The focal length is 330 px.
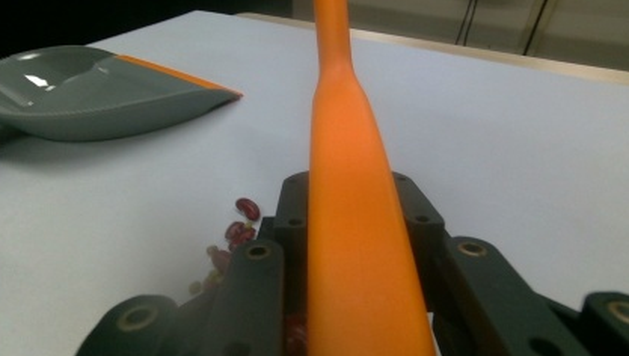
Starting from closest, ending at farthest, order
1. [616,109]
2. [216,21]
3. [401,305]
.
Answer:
[401,305]
[616,109]
[216,21]

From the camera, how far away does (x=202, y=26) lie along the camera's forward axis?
1.474 feet

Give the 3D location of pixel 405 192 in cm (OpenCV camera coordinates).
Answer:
(2.6, 0.4, 9.4)

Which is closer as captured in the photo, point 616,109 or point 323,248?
point 323,248

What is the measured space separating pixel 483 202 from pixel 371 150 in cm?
11.3

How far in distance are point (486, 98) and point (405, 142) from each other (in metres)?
0.10

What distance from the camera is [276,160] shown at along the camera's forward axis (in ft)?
0.68

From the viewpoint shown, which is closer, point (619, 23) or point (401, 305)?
point (401, 305)

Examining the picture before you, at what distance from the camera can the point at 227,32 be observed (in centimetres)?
42.6

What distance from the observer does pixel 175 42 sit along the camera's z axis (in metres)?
0.40

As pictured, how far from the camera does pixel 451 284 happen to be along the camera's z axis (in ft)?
0.21

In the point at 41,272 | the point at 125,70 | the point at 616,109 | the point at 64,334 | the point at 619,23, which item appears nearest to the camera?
the point at 64,334

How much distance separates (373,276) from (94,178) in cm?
19.8

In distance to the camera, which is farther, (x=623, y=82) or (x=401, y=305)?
(x=623, y=82)

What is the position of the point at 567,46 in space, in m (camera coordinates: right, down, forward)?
(0.884, -0.460, 1.134)

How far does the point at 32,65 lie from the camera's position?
0.28 metres

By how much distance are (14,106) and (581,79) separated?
465mm

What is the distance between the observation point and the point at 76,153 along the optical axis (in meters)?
0.22

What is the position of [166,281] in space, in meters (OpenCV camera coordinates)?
(-0.064, 0.045, 0.142)

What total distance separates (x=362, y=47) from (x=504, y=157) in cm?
21.9

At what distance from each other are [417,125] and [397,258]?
18.5 cm

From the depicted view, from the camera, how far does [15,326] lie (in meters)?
0.13

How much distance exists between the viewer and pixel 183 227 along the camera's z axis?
0.546 ft
